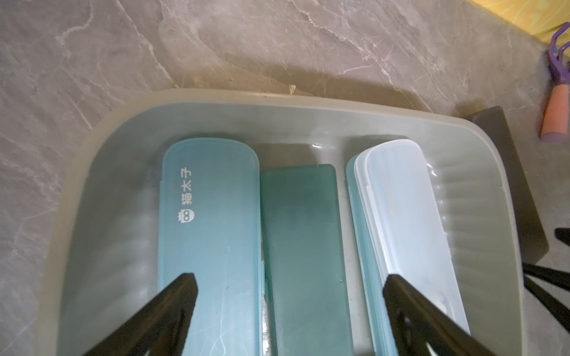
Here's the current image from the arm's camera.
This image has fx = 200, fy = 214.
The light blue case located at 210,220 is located 8.3 centimeters from the end effector's fingertips.
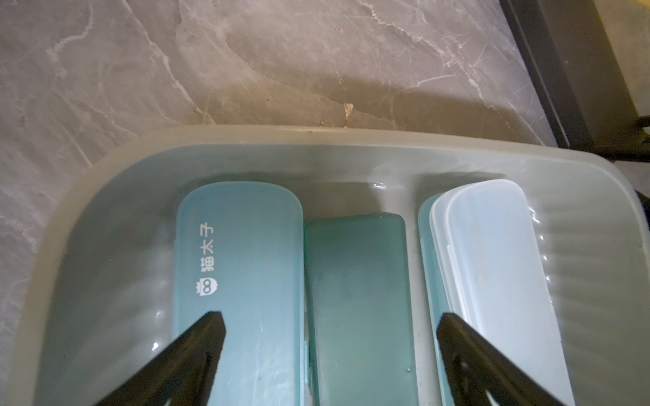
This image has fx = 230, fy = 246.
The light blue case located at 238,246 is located 7.0 centimeters from the end effector's fingertips.
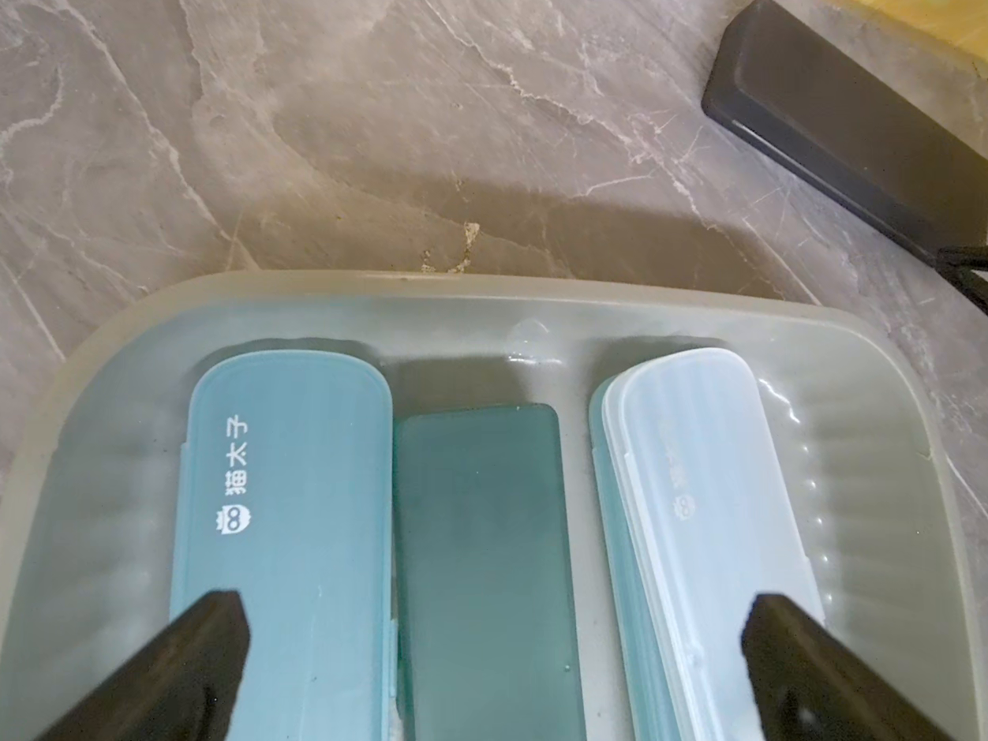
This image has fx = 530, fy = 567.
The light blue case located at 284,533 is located 12.2 centimeters from the end effector's fingertips.
